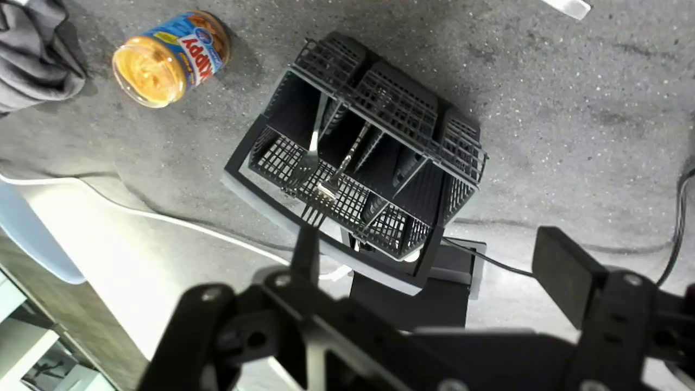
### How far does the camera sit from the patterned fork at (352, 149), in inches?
about 16.6 in

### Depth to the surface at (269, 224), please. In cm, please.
about 71.2 cm

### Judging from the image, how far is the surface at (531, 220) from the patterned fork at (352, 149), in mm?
about 282 mm

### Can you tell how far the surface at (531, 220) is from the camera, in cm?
about 54.0 cm

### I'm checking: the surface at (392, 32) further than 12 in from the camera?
yep

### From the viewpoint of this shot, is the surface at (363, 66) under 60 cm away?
yep

